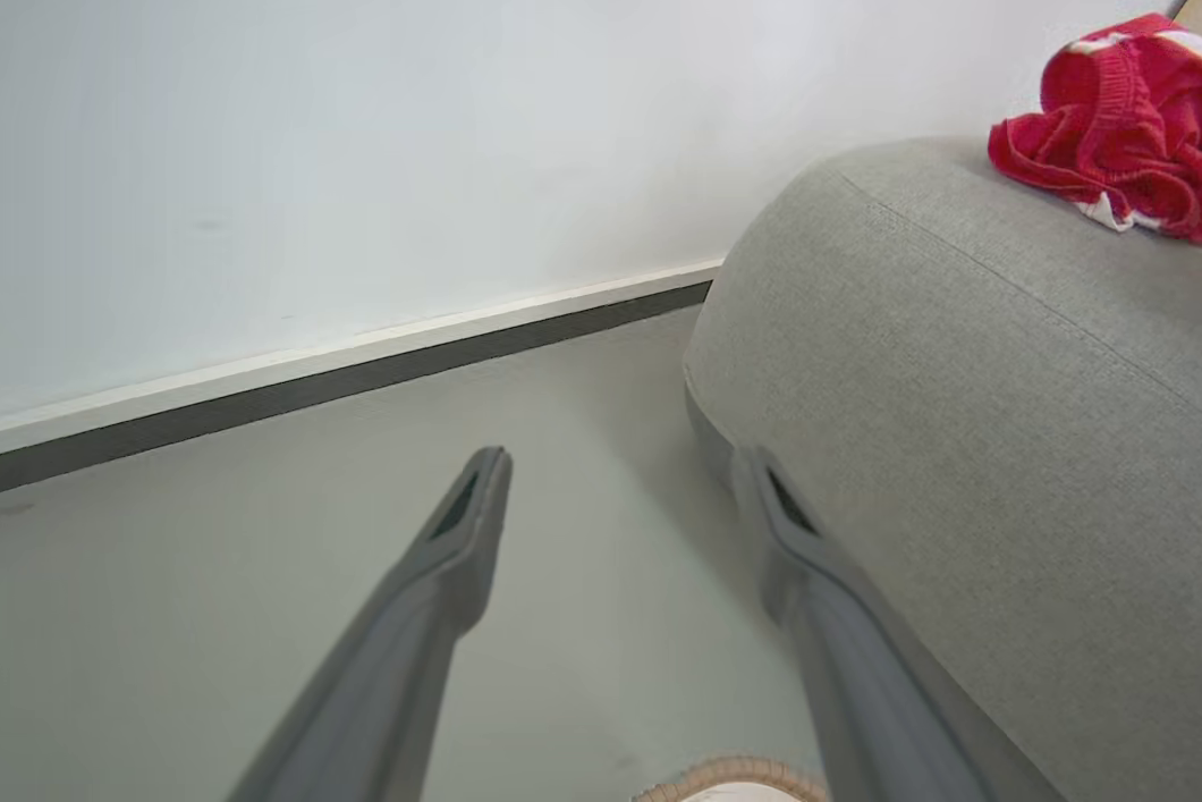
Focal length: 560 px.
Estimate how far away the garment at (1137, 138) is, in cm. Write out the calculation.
Real span ≈ 12.0 cm
Endpoints: (1096, 219), (1191, 33)
Span in the image = √((1191 − 1096)² + (219 − 33)²) = 209 px
Depth = focal length × real span / span in the image = 560 × 12.0 / 209 = 32.2 cm
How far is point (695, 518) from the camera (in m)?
0.556
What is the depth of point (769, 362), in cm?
43.0
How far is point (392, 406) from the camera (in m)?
0.572
